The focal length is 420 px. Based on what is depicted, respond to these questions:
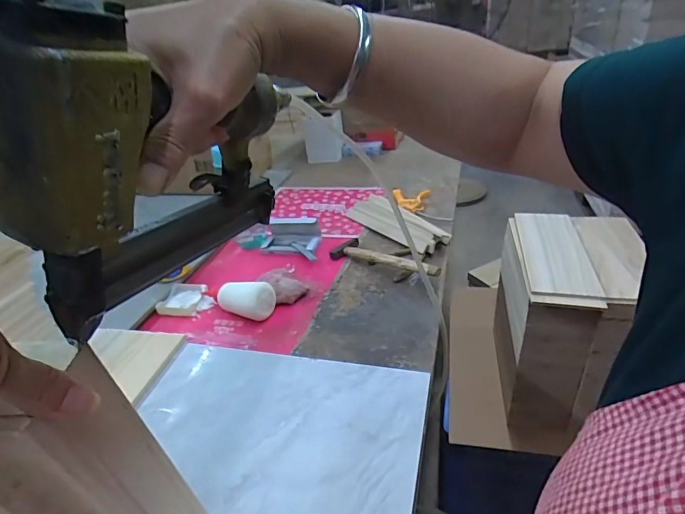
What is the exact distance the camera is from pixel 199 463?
48.6 cm

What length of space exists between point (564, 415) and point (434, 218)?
1.518 ft

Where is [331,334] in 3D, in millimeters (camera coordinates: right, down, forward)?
(-17, 124, 677)

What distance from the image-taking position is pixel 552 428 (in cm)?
78.0

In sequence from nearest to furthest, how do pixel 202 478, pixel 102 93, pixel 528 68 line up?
pixel 102 93, pixel 528 68, pixel 202 478

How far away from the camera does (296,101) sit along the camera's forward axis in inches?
15.61

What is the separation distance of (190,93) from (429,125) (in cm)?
16.6

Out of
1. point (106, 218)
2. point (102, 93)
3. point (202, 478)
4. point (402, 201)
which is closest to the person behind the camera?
point (102, 93)

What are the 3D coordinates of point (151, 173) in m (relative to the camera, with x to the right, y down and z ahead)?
(-0.098, -0.043, 0.218)

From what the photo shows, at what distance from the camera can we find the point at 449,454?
2.688 feet

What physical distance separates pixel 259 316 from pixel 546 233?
56.9 cm

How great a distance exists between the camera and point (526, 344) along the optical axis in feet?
2.250

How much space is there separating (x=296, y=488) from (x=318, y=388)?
0.443 ft

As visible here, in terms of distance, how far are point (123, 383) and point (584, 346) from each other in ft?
2.366

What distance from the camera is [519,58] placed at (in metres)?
0.297

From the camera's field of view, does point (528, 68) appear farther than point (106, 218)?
Yes

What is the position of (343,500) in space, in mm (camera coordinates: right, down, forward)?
(1, 248, 434)

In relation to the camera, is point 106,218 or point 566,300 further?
point 566,300

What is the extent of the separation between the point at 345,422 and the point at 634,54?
1.476 feet

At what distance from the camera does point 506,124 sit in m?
0.302

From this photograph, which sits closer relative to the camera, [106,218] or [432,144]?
[106,218]

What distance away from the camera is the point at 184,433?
0.525 meters

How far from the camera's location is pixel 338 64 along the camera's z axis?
27.6cm
